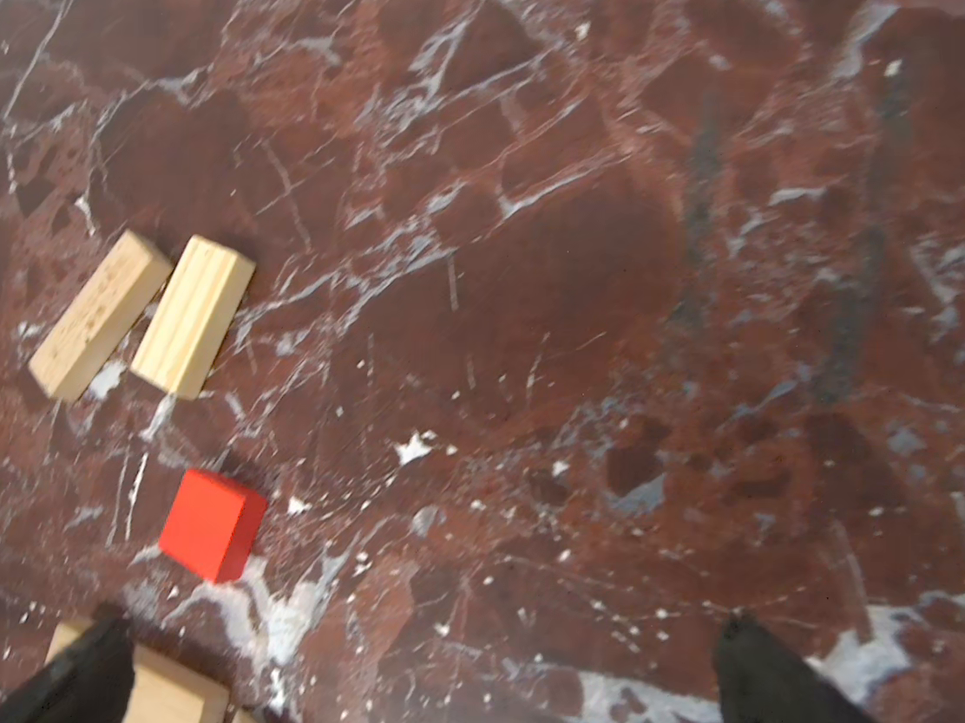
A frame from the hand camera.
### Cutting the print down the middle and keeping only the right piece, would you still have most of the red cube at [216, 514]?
no

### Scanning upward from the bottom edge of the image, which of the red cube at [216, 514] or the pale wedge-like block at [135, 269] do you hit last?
the pale wedge-like block

